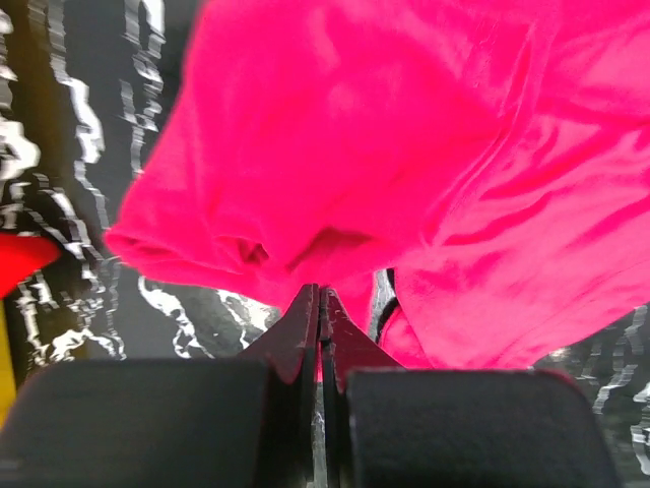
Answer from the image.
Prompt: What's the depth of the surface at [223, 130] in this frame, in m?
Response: 0.229 metres

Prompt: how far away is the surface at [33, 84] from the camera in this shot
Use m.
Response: 0.253 metres

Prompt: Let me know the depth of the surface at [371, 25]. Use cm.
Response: 21.4 centimetres

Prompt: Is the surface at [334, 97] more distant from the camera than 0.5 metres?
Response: nope

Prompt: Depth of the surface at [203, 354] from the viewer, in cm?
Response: 28.5 centimetres

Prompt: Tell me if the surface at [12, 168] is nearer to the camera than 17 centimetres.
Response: nope

